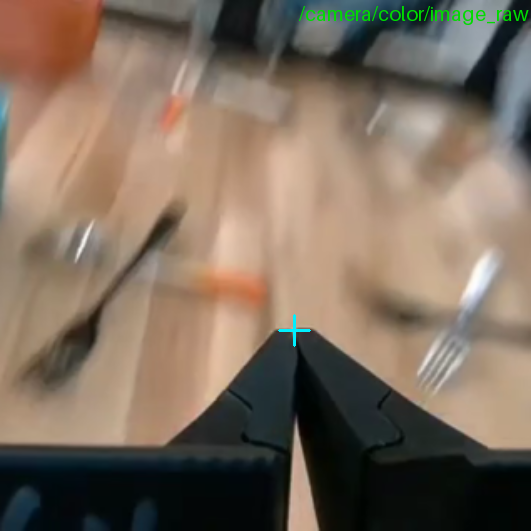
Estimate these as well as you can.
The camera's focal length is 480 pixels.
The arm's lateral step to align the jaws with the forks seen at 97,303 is 11.4 cm to the left.
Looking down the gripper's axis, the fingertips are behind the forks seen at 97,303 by 18.8 cm.
